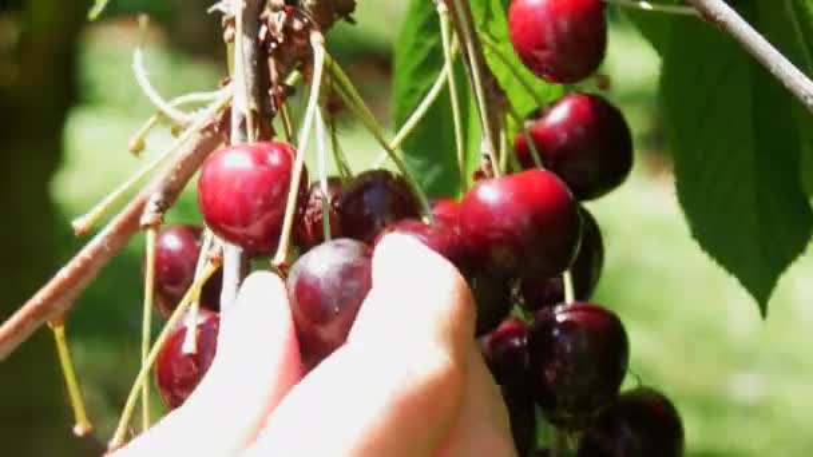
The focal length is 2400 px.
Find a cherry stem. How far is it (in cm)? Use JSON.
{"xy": [301, 151], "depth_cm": 43.1}
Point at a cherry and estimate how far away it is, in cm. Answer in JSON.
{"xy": [328, 294], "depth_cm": 40.9}
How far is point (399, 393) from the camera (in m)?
0.388
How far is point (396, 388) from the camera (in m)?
0.388
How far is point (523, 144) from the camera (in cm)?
50.5
